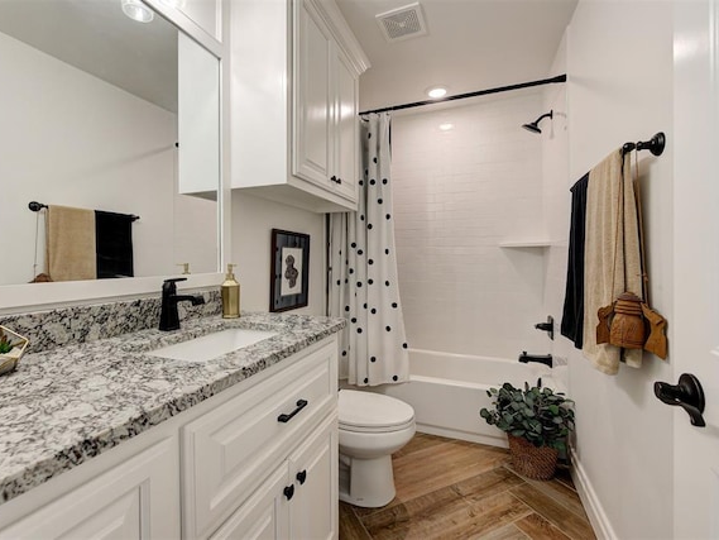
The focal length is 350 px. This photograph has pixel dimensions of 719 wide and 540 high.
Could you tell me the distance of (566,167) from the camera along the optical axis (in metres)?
2.04

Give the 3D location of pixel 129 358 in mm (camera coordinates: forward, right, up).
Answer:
(818, -546, -210)

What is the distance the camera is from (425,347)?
303cm

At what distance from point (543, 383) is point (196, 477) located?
2.33 metres

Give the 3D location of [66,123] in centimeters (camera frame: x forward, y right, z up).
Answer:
(95, -81, 41)

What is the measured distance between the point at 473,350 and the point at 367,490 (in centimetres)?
151

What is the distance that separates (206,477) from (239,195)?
3.91ft

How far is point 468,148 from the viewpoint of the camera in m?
2.90

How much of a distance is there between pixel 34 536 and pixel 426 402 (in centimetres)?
227

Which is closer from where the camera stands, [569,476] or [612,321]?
[612,321]

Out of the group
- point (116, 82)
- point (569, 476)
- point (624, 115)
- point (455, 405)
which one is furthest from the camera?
point (455, 405)

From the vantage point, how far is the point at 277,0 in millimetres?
1374

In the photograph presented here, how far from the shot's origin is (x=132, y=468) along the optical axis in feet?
1.74

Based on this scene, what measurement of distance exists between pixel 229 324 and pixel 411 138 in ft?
7.83

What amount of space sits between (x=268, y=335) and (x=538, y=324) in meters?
2.09

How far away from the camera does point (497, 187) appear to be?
2.82m

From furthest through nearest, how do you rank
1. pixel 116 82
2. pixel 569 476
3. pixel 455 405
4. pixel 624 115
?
pixel 455 405
pixel 569 476
pixel 624 115
pixel 116 82

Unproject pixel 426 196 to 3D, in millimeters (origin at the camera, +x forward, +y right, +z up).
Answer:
(3017, 558, 619)

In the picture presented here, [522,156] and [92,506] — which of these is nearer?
[92,506]

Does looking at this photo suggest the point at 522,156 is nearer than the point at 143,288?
No

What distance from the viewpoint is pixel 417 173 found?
304 cm

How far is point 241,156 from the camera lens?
4.80ft

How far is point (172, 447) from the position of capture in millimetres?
604
